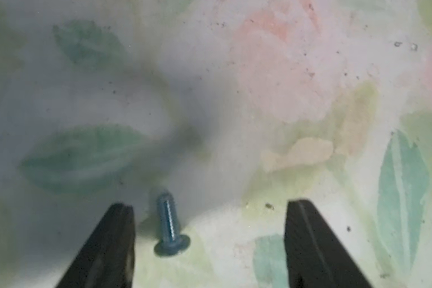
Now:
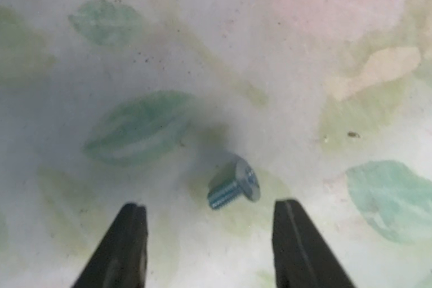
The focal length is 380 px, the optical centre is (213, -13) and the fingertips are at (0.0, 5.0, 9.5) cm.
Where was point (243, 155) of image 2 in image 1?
[174, 205]
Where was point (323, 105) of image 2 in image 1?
[252, 174]
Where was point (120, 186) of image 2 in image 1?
[44, 213]
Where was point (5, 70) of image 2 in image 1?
out of view
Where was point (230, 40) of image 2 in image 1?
[193, 94]
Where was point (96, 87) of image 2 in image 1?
[56, 104]
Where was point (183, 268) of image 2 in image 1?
out of view
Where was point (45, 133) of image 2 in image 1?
out of view
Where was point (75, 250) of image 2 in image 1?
out of view
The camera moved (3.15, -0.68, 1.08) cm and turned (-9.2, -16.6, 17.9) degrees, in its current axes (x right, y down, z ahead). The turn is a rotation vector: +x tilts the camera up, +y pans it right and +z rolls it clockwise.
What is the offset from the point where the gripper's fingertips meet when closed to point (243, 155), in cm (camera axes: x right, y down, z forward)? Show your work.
In image 1: (174, 205)
Lens distortion: small
With the camera's turn undone = (174, 205) rotated by (9.2, 16.6, -17.9) degrees = (340, 121)
Disparity in x = 340 − 243 = 97 px
Pixels from centre = 340 − 213 = 127 px
Depth = (focal length × move right − pixels from centre × move ahead) / disparity = (380 × 3.15 − 127 × 1.08) / 97 = (1197 − 137.16) / 97 = 1059.84 / 97 = 10.9 cm
Right of the camera ≈ 0.9 cm
Down from the camera ≈ 4.5 cm
Offset = (right, down, depth) − fingertips = (0.9, 4.5, 10.9) − (0.0, 5.0, 9.5) = (0.9, -0.5, 1.4) cm
If I closed now, would that point be between the fingertips? maybe
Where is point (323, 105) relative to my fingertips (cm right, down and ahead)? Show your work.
In image 1: (252, 174)
Lens distortion: small
With the camera's turn undone = (252, 174) rotated by (9.2, 16.6, -17.9) degrees = (412, 79)
Disparity in x = 412 − 323 = 89 px
Pixels from centre = 412 − 213 = 199 px
Depth = (focal length × move right − pixels from centre × move ahead) / disparity = (380 × 3.15 − 199 × 1.08) / 89 = (1197 − 214.92) / 89 = 982.08 / 89 = 11.0 cm
Right of the camera ≈ 3.2 cm
Down from the camera ≈ 3.2 cm
Offset = (right, down, depth) − fingertips = (3.2, 3.2, 11.0) − (0.0, 5.0, 9.5) = (3.2, -1.8, 1.5) cm
If I closed now, would that point be between the fingertips? no
